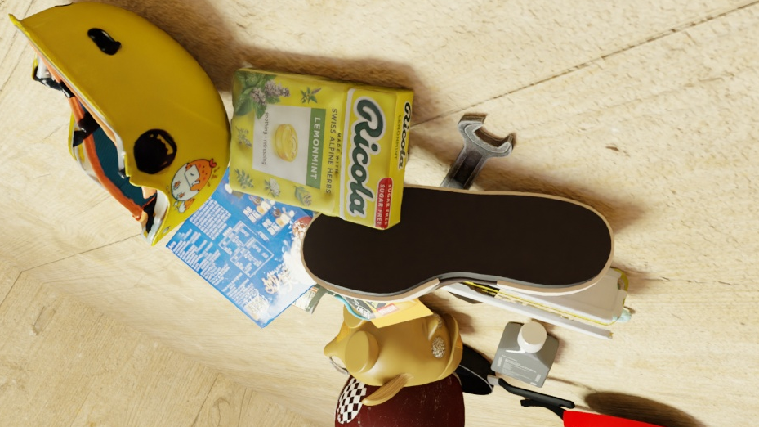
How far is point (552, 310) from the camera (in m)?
0.781
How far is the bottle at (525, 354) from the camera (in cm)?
108.7
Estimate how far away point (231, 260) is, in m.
0.814
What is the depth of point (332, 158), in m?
0.661
